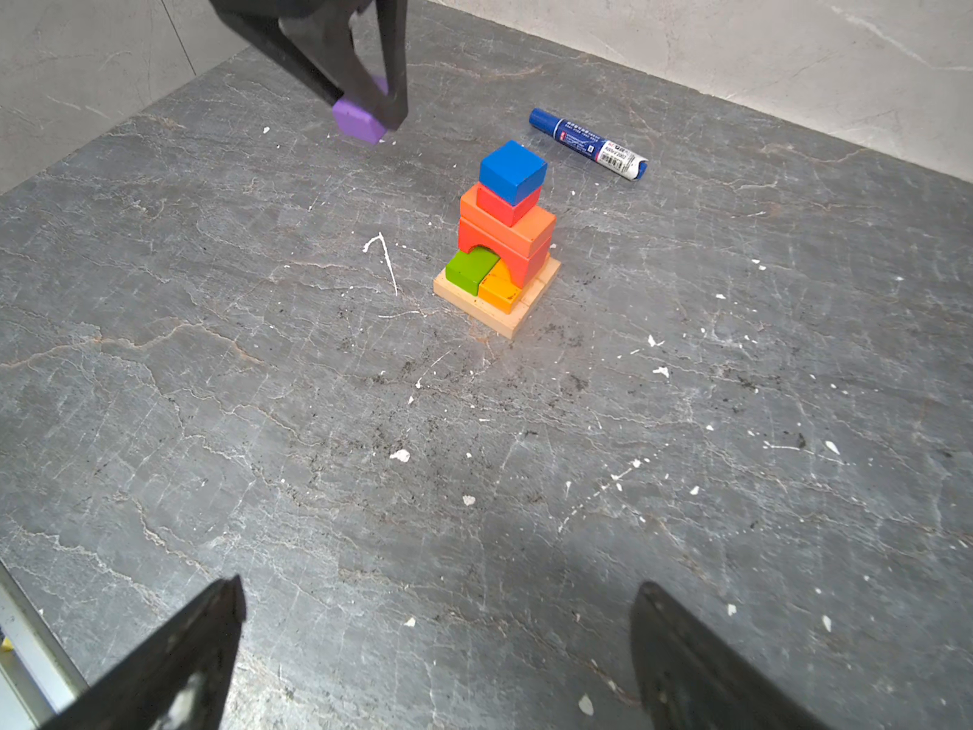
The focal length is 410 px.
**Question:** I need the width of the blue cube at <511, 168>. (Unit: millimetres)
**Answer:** Best guess: 36 millimetres.

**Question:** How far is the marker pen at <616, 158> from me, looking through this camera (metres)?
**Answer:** It's roughly 0.389 metres from the lens.

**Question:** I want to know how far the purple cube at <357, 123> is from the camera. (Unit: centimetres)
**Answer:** Estimated at 23.0 centimetres.

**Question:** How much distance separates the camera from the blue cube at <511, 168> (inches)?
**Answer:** 9.8 inches or so.

